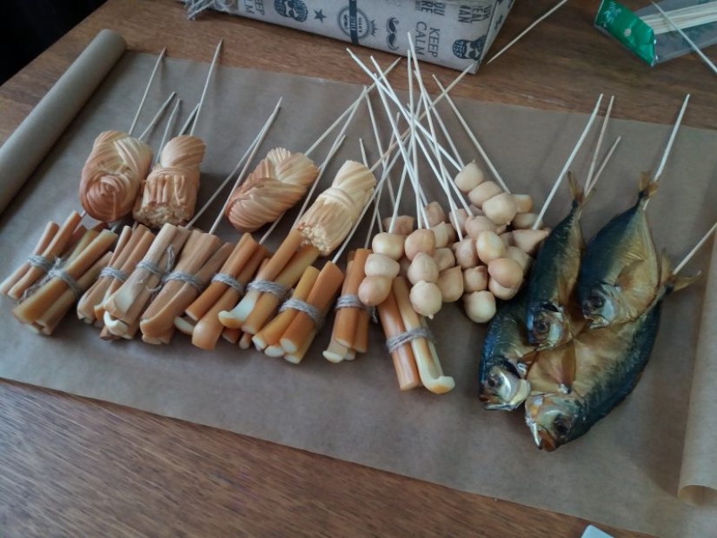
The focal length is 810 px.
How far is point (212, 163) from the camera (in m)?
0.819
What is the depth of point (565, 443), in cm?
61.3
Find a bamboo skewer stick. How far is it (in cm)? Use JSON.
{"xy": [568, 163], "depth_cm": 78.4}
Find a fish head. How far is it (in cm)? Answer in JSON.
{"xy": [552, 419], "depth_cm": 60.2}
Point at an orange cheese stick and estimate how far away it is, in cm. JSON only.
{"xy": [60, 284], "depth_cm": 69.1}
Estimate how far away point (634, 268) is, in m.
0.656
